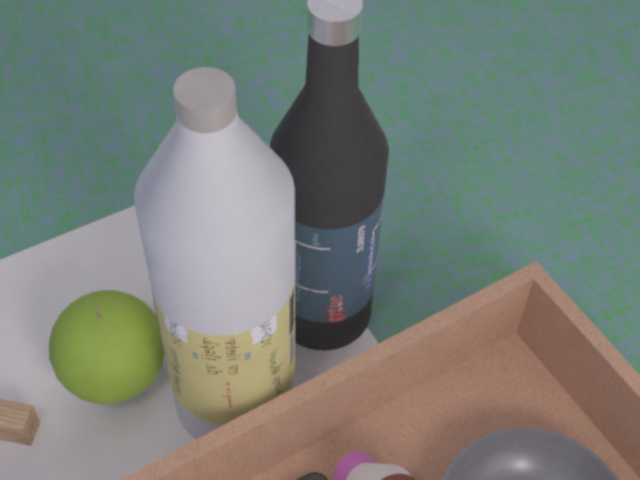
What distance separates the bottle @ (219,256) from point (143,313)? approx. 19.5 cm
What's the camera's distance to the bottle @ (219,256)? approx. 52.0 cm
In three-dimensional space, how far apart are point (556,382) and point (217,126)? approx. 37.7 cm
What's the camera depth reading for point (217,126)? approx. 48.5 cm
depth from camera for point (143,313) approx. 69.6 cm
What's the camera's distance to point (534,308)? approx. 72.5 cm
